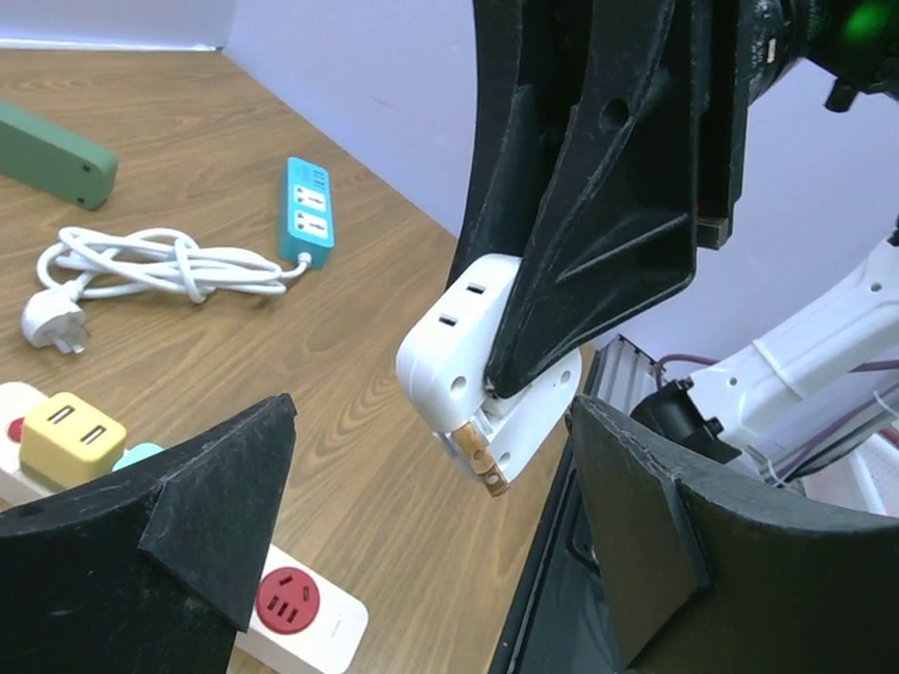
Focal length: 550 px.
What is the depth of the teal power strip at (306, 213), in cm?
60.5
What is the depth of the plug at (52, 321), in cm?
37.6
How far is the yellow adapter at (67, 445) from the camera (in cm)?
26.9
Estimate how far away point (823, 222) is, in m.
0.657
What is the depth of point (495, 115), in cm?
16.4
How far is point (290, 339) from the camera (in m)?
0.486
